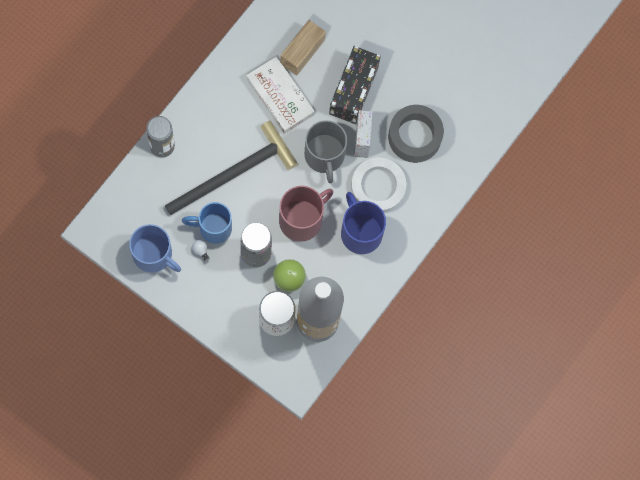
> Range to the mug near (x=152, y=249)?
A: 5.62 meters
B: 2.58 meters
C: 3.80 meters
C
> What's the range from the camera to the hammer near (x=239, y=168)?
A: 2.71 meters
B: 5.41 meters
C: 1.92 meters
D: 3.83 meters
D
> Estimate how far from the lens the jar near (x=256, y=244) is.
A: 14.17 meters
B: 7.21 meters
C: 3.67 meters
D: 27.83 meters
C
